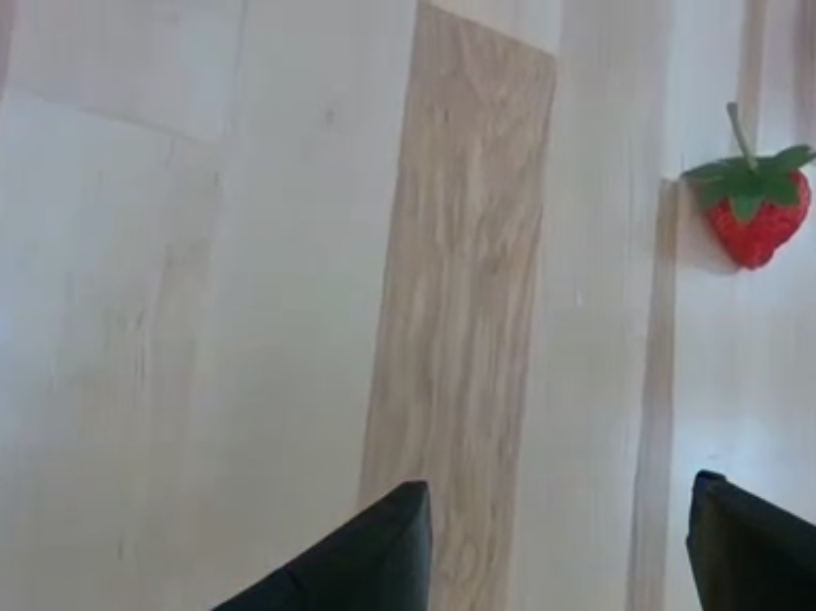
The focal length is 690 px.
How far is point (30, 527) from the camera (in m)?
0.143
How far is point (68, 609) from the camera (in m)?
0.146
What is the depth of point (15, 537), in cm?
14.2
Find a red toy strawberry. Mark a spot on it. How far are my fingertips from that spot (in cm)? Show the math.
Where the fingertips would meet: pixel (555, 509), depth ≈ 11.0 cm
Red toy strawberry: pixel (751, 189), depth ≈ 21.5 cm
Forward = object depth − fingertip depth = 21.5 − 11.0 = 10.5 cm
Right of the fingertips ≈ 7.1 cm
Down from the fingertips ≈ -8.2 cm
Distance = √(forward² + right² + down²) = √(10.5² + 7.1² + (-8.2)²) = 15.1 cm
